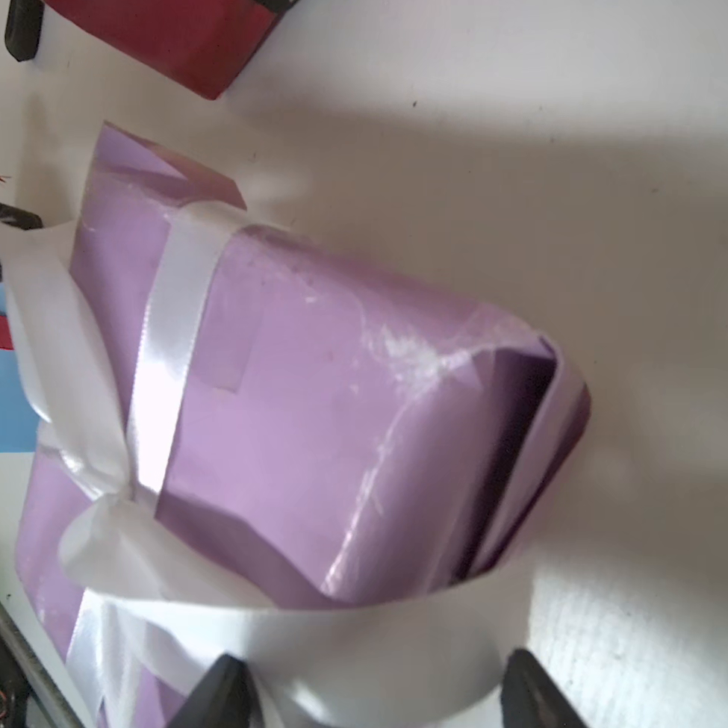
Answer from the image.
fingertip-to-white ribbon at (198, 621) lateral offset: 3.0 cm left
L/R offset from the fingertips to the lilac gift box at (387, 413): 0.3 cm right
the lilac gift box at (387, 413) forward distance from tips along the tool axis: 1.3 cm
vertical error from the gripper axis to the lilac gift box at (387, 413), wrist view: 4.7 cm up
